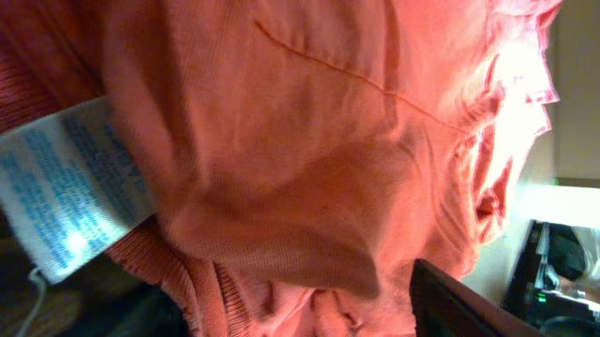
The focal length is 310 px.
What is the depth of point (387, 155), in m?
0.125
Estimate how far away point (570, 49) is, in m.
0.683
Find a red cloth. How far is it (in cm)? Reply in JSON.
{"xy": [330, 122], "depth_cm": 11.2}
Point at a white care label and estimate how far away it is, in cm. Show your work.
Position in the image: (76, 197)
Edges: (38, 120), (101, 252)
Size in pixels = √((101 − 38)² + (252 − 120)²) = 146 px
Physical size ≈ 3.4 cm
Depth = focal length × physical size ÷ size in pixels = 310 × 3.4 ÷ 146 = 7.2 cm
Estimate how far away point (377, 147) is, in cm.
12.5
